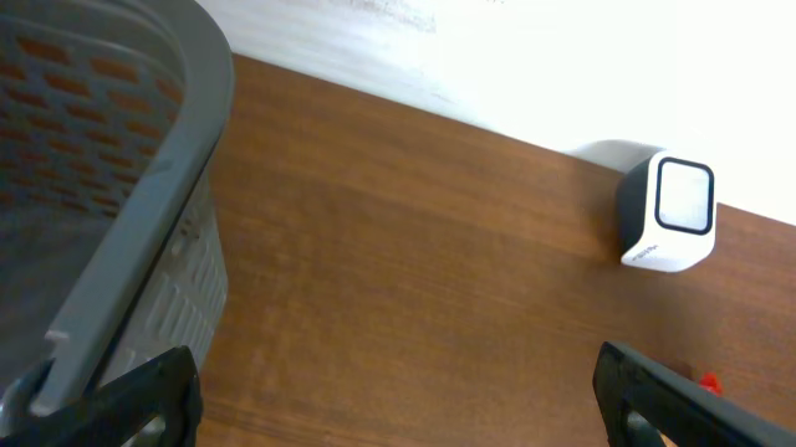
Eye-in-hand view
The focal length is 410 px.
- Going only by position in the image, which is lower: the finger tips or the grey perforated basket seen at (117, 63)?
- the finger tips
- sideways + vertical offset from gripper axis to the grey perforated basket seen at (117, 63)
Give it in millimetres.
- 153 millimetres left, 55 millimetres up
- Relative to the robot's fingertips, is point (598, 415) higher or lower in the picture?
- lower
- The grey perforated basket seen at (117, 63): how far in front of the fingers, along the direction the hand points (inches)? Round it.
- 6 inches
